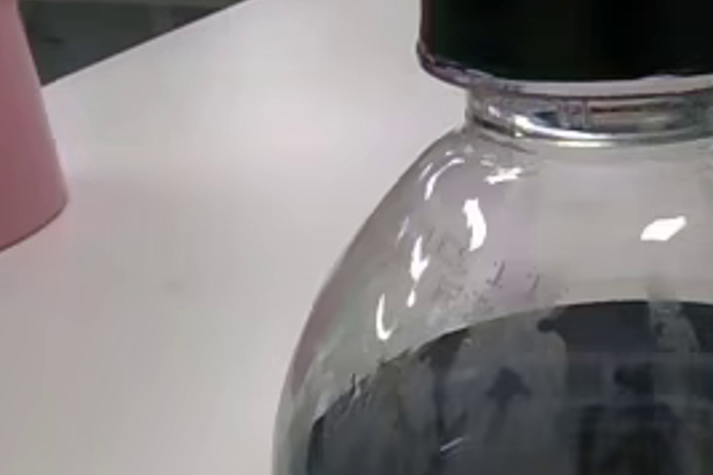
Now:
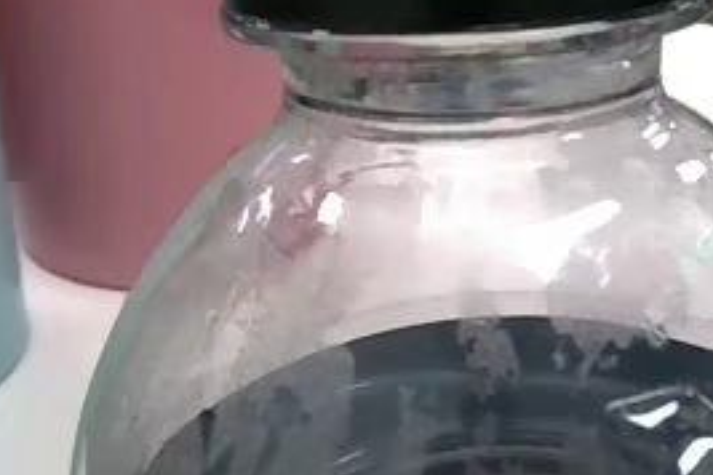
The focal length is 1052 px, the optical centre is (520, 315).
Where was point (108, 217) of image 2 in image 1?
out of view
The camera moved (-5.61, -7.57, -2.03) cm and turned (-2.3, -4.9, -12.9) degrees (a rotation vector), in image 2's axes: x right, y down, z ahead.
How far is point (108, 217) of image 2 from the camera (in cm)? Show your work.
In image 1: out of view, so can't triangulate
Depth by eye ≈ 46.2 cm
